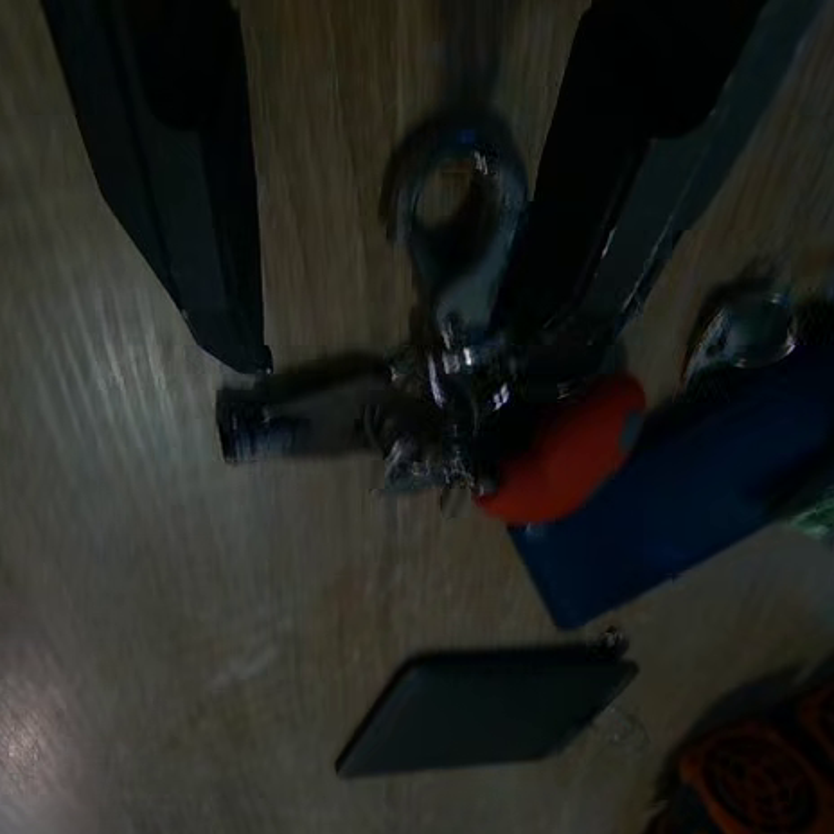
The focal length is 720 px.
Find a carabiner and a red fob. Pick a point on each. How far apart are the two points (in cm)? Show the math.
Carabiner: at (462, 223), depth ≈ 13.4 cm
Red fob: at (570, 452), depth ≈ 15.6 cm
Difference across the image ≈ 5.1 cm
Depth difference = 15.6 − 13.4 = 2.2 cm
Distance = √(difference across the image² + depth difference²) = √(5.1² + 2.2²) = 5.6 cm
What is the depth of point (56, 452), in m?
0.137
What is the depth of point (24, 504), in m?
0.143
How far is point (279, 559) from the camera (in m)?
0.178
